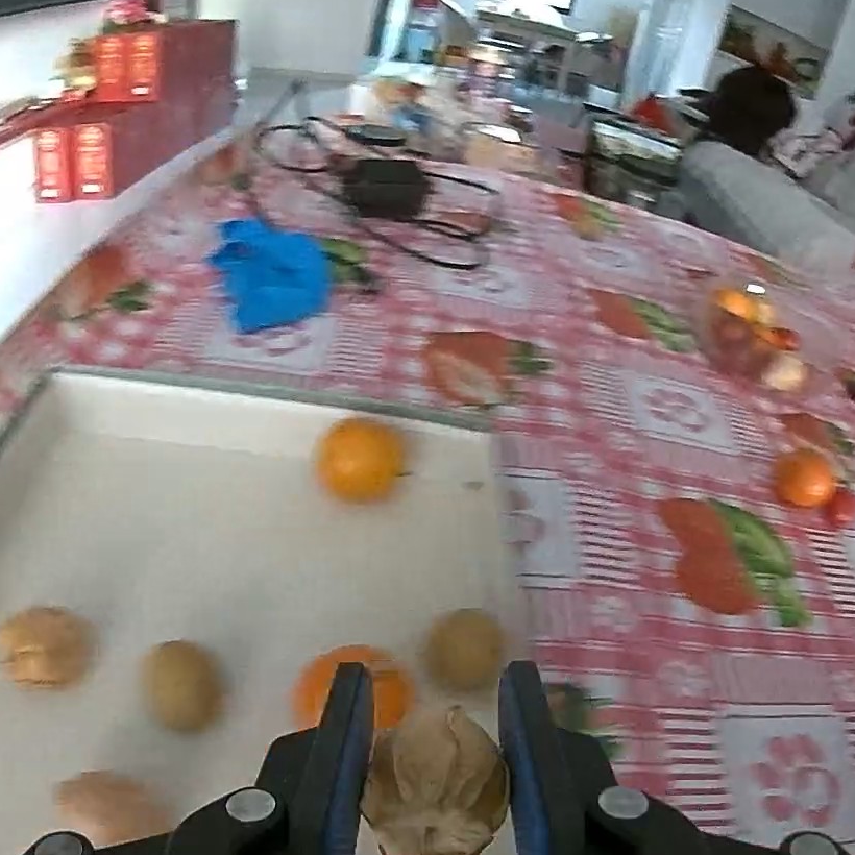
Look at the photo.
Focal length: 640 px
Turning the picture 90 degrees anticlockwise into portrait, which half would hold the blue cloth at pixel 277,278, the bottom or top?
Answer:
bottom
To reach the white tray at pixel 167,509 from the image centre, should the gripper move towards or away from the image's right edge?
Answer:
away from
